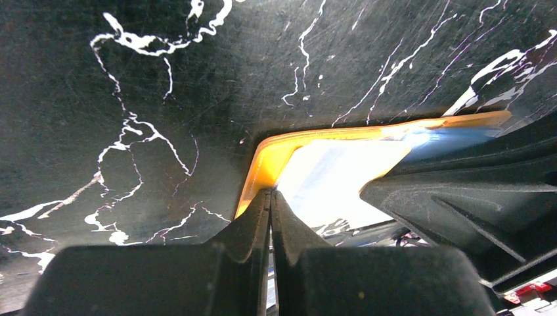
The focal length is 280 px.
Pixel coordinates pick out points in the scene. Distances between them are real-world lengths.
**Question:** How far apart, point to point, are the point at (519, 47) and the point at (47, 255)? Roughly is fine. Answer in a sentence.
**Answer:** I get 23 cm.

**Question:** Estimate the distance from the camera to the point at (285, 13). Roughly is fine. Answer in a sentence.
**Answer:** It's roughly 7 cm from the lens.

**Question:** The point at (359, 31): less than 20 cm from camera?
**Answer:** Yes.

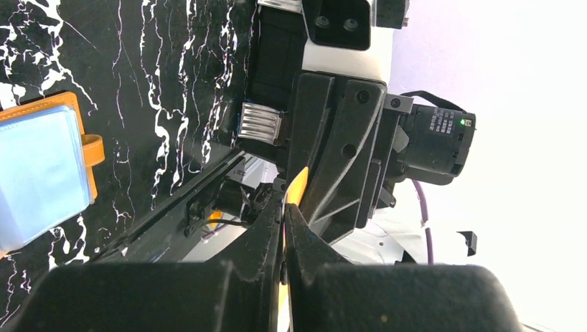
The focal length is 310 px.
**Question:** How far apart, point to point, are the point at (191, 148) and the point at (364, 57)? Roughly is fine. Answer in a sentence.
**Answer:** I get 31 cm.

**Question:** Estimate the distance from the camera to the point at (158, 87). Roughly is fine. Answer in a sentence.
**Answer:** It's roughly 33 cm from the lens.

**Question:** The point at (191, 148): less than 20 cm from camera?
**Answer:** No.

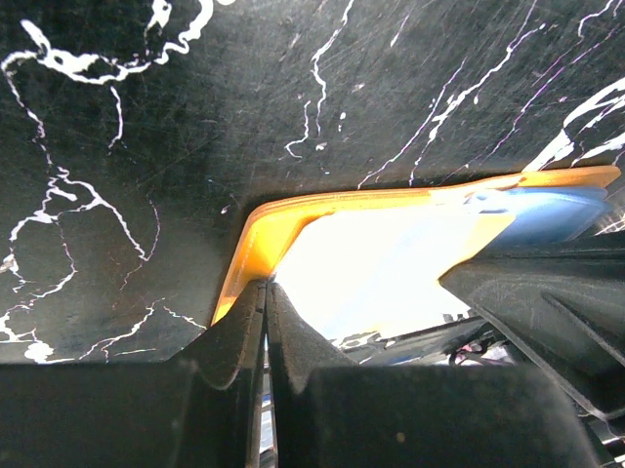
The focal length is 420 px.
**Question:** How far apart, point to point, are the point at (235, 71) and the point at (310, 214)? Roughly is fine. Answer in a sentence.
**Answer:** I get 5 cm.

**Question:** Estimate the distance from the camera to the point at (310, 214). Roughly is fine. Answer in a sentence.
**Answer:** It's roughly 12 cm from the lens.

**Question:** The point at (235, 71): less than 17 cm from camera?
**Answer:** Yes.

